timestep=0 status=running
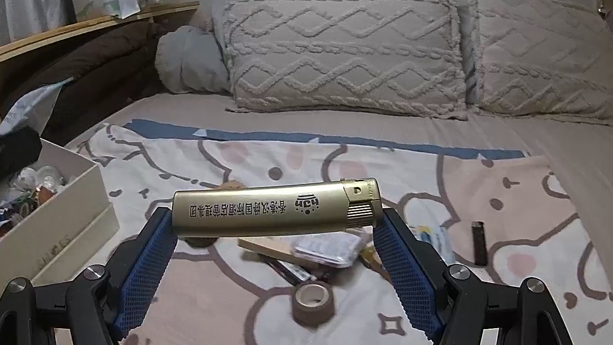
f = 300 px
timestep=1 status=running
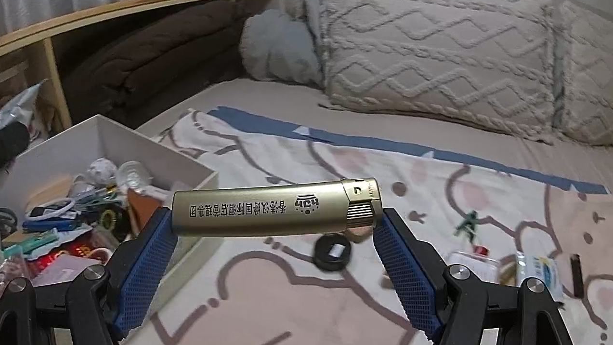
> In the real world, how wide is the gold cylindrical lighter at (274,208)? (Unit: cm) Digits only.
1.9
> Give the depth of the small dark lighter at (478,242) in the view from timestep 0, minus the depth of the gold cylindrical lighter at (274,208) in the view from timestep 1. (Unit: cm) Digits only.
18.9
